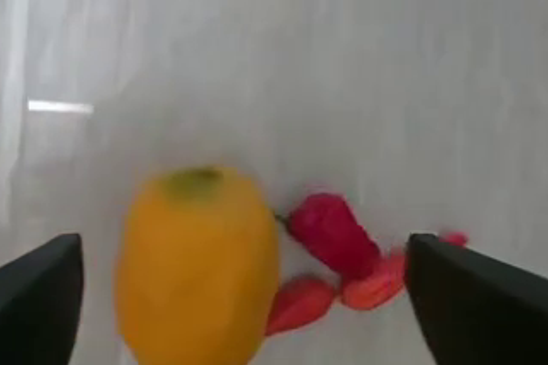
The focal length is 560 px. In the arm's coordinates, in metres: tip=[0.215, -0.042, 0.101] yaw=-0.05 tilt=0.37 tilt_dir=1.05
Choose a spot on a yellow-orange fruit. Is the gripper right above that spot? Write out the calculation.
Yellow-orange fruit: pixel (193, 275)
Going straight down, the gripper lands at: (201, 233)
Offset right in the image ≈ -0.002 m
Offset up in the image ≈ -0.012 m
Image right, in the arm's axes = (cos(yaw), sin(yaw)) = (cos(-0.05), sin(-0.05)) = (0.999, -0.050)
Image up, in the arm's axes = (-sin(yaw), cos(yaw)) = (0.050, 0.999)
Move = offset right · image right + offset up · image up = -0.002 · (0.999, -0.050) + (-0.012) · (0.050, 0.999) = (-0.003, -0.012) m
New position = tip + move = (0.215, -0.042) + (-0.003, -0.012) = (0.212, -0.054) m
Length of the move = √((-0.003)² + (-0.012)²) = 0.012 m
Lined up (within 0.02 m)? 0.012 < 0.02, so yes
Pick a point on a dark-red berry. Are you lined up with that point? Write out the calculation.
Dark-red berry: pixel (333, 231)
Going straight down, the gripper lands at: (201, 233)
Offset right in the image ≈ 0.056 m
Offset up in the image ≈ -0.005 m
Image right, in the arm's axes = (cos(yaw), sin(yaw)) = (cos(-0.05), sin(-0.05)) = (0.999, -0.050)
Image up, in the arm's axes = (-sin(yaw), cos(yaw)) = (0.050, 0.999)
Move = offset right · image right + offset up · image up = 0.056 · (0.999, -0.050) + (-0.005) · (0.050, 0.999) = (0.056, -0.008) m
New position = tip + move = (0.215, -0.042) + (0.056, -0.008) = (0.271, -0.050) m
Length of the move = √(0.056² + (-0.008)²) = 0.057 m
Lined up (within 0.02 m)? 0.057 ≥ 0.02, so no
